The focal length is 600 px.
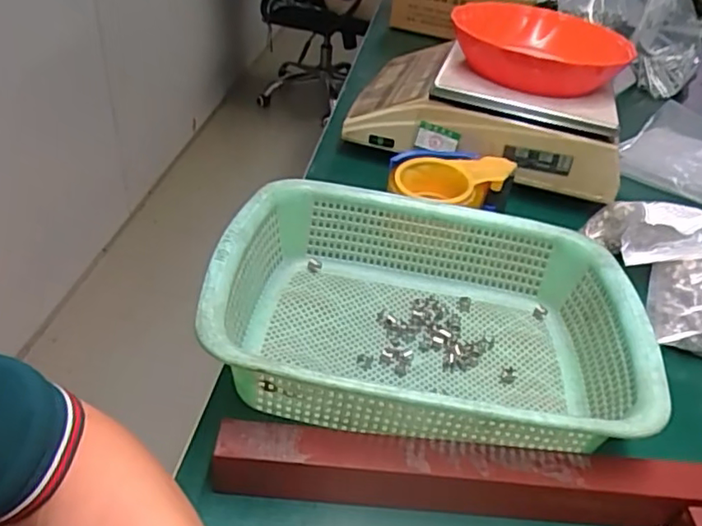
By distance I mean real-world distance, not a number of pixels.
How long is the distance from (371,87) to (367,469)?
1.740 ft

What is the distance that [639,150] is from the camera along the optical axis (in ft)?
2.61

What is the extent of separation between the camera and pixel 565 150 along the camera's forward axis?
2.115ft

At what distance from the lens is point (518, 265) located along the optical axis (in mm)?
514

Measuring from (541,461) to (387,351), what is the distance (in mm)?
144

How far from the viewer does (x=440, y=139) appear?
67.6 centimetres

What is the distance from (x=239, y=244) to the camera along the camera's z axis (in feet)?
1.39

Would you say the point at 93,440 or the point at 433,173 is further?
the point at 433,173

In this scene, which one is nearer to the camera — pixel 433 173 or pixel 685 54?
pixel 433 173

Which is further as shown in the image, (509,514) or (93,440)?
(509,514)

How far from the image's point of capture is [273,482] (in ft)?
1.16

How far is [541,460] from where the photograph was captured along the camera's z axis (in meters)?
0.36

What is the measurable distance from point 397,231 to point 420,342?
0.323 ft

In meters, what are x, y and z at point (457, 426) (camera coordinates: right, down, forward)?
(0.065, 0.100, 0.361)

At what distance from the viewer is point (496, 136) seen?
656mm

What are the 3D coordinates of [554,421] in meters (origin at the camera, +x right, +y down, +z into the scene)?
(0.114, 0.089, 0.330)

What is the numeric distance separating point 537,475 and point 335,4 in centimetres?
237.1

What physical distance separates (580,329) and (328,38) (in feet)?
7.17

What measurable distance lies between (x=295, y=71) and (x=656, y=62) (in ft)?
6.06

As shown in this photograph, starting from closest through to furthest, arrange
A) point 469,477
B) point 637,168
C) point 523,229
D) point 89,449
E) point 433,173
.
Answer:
point 89,449, point 469,477, point 523,229, point 433,173, point 637,168

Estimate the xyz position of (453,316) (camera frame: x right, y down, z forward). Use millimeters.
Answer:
(86, 45, 499)

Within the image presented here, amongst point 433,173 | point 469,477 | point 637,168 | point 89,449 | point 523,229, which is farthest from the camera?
point 637,168

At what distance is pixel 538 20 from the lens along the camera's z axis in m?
0.77
